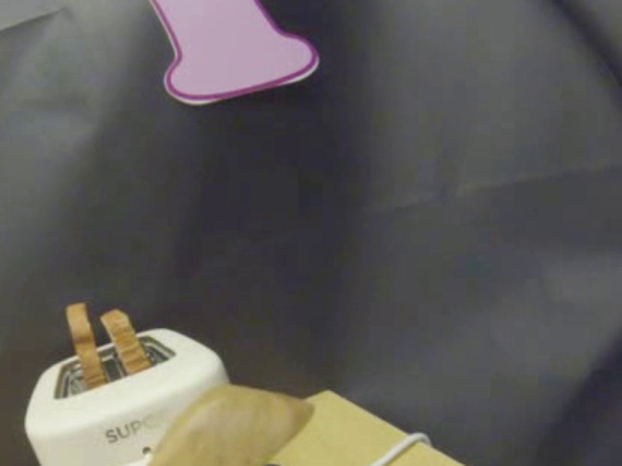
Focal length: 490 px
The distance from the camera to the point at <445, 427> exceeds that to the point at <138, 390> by twenty-nine centimetres.
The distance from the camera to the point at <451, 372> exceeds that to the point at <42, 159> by ten centimetres.
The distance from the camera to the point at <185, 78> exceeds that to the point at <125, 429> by twenty-five centimetres.
